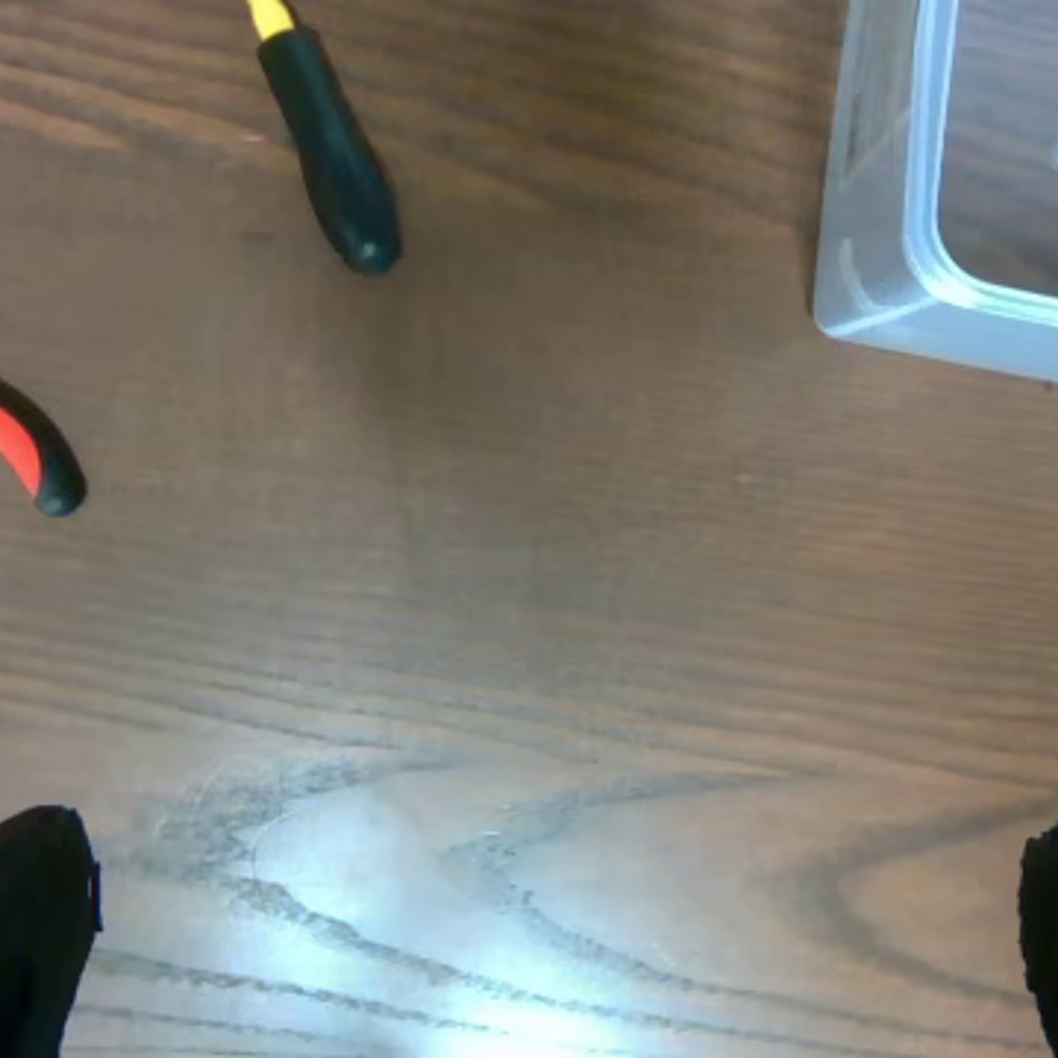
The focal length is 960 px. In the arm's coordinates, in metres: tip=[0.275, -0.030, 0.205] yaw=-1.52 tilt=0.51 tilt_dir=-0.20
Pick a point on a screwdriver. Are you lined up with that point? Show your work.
Screwdriver: at (351, 192)
Where the gripper would land: (464, 662)
Offset right in the image ≈ -0.038 m
Offset up in the image ≈ 0.145 m
Image right, in the arm's axes = (cos(yaw), sin(yaw)) = (cos(-1.52), sin(-1.52)) = (0.051, -0.999)
Image up, in the arm's axes = (-sin(yaw), cos(yaw)) = (0.999, 0.051)
Move = offset right · image right + offset up · image up = -0.038 · (0.051, -0.999) + 0.145 · (0.999, 0.051) = (0.143, 0.045) m
Target = tip + move = (0.275, -0.030) + (0.143, 0.045) = (0.418, 0.015) m
Distance to move = √(0.143² + 0.045²) = 0.150 m
Lined up (within 0.02 m)? 0.150 ≥ 0.02, so no
